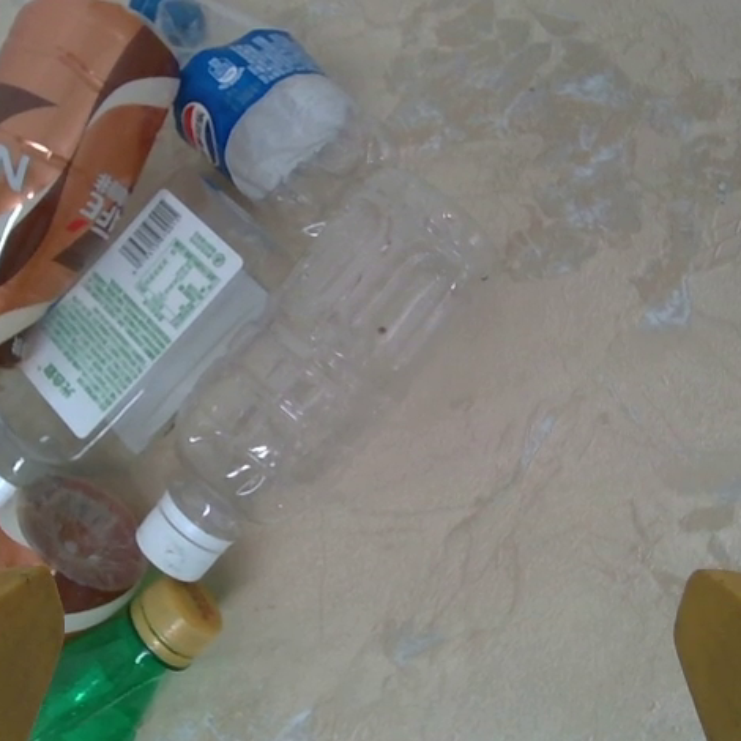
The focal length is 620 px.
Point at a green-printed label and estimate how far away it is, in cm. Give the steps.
Position in the image: (92, 350)
Endpoints: (47, 400), (205, 226)
Apparent size = √((205 - 47)² + (400 - 226)²) = 235 px
Physical size ≈ 9.1 cm
Distance = focal length · physical size / apparent size = 620 · 9.1 / 235 = 24.0 cm
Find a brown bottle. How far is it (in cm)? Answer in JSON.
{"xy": [74, 101], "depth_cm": 21.0}
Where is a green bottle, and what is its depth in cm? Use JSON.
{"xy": [109, 670], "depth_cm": 21.1}
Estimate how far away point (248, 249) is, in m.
0.238
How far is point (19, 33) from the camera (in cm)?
21.3
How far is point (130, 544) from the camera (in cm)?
24.1
